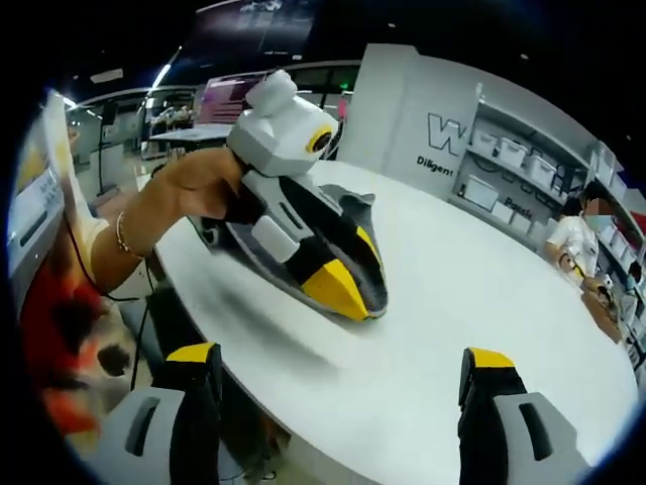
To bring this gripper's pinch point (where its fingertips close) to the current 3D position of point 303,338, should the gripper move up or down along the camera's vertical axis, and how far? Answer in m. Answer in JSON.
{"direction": "down", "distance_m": 0.022}

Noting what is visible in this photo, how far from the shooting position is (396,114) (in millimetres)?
2253

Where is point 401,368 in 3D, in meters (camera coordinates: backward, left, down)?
(-0.165, -0.060, 0.105)

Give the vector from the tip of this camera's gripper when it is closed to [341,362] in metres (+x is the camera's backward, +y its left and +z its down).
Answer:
(-0.035, 0.005, 0.038)

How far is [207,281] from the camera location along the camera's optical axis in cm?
20.5

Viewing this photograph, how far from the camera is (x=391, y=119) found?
2.30m

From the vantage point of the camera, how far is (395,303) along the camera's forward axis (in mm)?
242

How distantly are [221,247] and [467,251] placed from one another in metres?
0.53

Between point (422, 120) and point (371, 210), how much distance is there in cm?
256.3

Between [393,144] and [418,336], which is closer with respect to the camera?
[418,336]

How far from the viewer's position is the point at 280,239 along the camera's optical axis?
0.13 m

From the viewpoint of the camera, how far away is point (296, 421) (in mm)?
111

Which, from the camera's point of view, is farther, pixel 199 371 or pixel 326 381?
pixel 326 381

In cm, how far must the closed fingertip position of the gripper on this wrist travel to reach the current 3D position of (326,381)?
5.2

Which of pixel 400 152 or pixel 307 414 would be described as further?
pixel 400 152

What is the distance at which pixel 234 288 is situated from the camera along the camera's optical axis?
208 millimetres

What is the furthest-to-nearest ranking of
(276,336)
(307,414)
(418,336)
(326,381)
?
(418,336)
(276,336)
(326,381)
(307,414)

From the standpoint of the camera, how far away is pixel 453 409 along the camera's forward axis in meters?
0.13

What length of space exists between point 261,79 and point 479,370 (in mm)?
868

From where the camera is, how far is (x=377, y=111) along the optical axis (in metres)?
2.34

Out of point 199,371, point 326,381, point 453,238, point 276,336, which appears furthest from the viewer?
point 453,238

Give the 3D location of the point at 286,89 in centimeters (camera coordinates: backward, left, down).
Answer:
(-11.3, 3.4, -11.2)

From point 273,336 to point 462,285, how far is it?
1.008 ft

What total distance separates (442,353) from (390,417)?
0.318ft

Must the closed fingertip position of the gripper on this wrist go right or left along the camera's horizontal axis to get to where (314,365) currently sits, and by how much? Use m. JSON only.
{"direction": "left", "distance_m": 0.028}

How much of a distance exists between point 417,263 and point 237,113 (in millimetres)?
767

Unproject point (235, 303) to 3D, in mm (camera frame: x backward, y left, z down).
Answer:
(-191, 98, 52)
